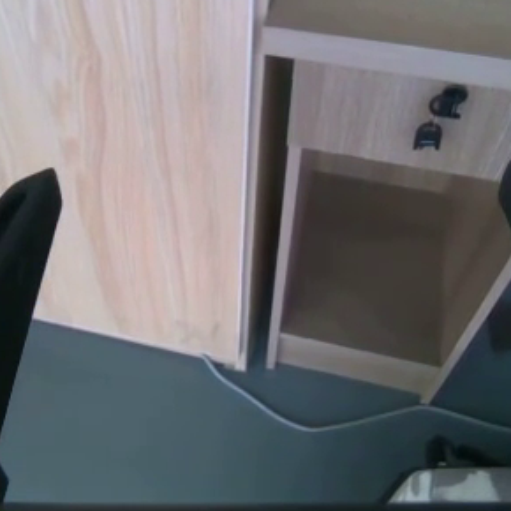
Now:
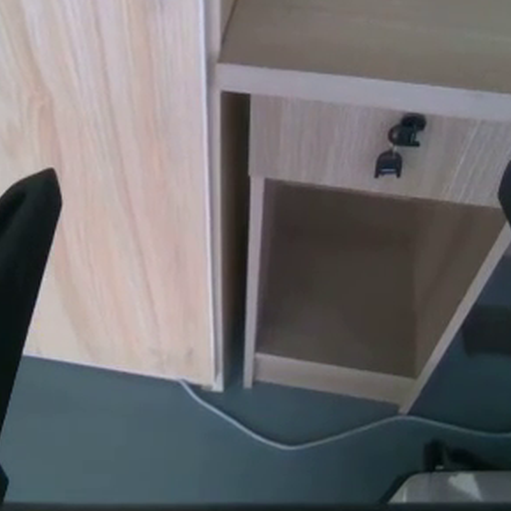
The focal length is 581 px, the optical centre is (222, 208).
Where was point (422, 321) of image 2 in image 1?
[449, 310]
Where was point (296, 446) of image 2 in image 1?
[317, 429]
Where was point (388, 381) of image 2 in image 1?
[412, 369]
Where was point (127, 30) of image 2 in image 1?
out of view
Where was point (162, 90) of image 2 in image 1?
[209, 53]
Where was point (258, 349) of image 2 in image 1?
[283, 329]
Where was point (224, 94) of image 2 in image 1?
[268, 58]
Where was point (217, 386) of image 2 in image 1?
[240, 365]
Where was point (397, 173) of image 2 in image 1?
[436, 145]
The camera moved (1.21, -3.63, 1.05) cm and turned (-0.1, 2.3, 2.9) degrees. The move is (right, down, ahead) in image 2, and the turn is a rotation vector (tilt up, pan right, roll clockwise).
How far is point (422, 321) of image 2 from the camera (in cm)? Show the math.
Same point in image 1: (449, 310)
Lens distortion: small
With the camera's turn undone = (449, 310) rotated by (0.1, -2.3, -2.9) degrees = (427, 297)
Parallax in y = 297 - 321 = -24 px
Pixels from centre = 297 - 208 = 89 px
Depth = (focal length · move down - pixels from centre · move ahead) / parallax = (581 · (-3.63) - 89 · 1.05) / (-24) = (-2109.03 - 93.45) / (-24) = -2202.48 / (-24) = 91.8 cm
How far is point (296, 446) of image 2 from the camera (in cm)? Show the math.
Same point in image 1: (317, 429)
Lens distortion: small
With the camera's turn undone = (317, 429) rotated by (0.1, -2.3, -2.9) degrees = (304, 422)
Parallax in y = 422 - 446 = -24 px
Pixels from centre = 422 - 208 = 214 px
Depth = (focal length · move down - pixels from centre · move ahead) / parallax = (581 · (-3.63) - 214 · 1.05) / (-24) = (-2109.03 - 224.7) / (-24) = -2333.73 / (-24) = 97.2 cm
